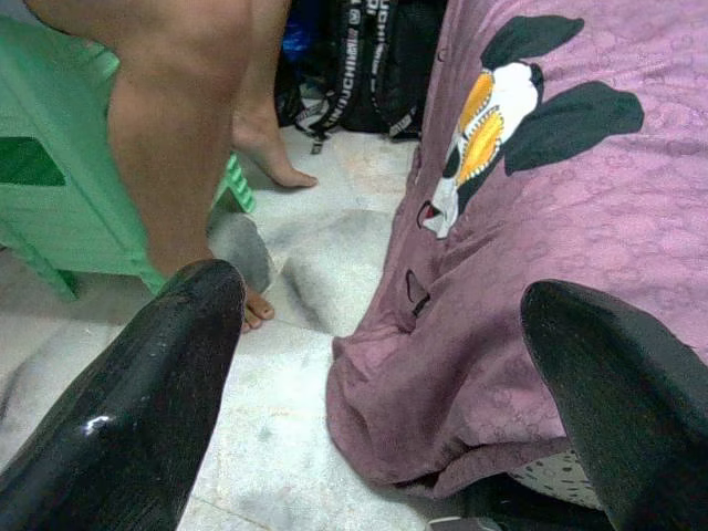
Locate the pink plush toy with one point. I can't find the pink plush toy in this picture.
